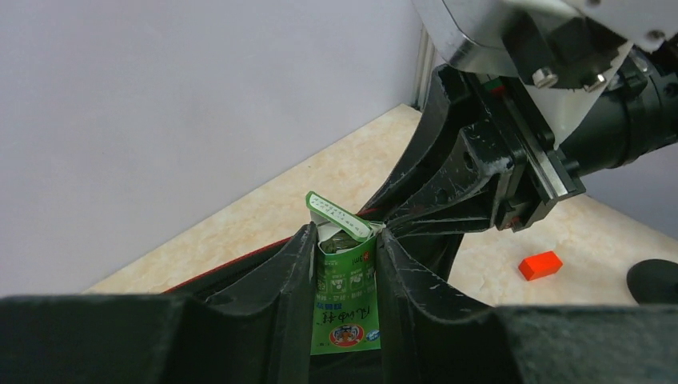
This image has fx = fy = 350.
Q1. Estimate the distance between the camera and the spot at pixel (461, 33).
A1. 0.086 metres

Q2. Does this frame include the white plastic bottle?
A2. No

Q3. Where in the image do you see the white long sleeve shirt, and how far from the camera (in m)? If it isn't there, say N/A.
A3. N/A

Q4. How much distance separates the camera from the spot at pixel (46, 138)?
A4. 0.381 metres

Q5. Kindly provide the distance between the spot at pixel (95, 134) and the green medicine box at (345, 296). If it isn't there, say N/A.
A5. 0.424 metres

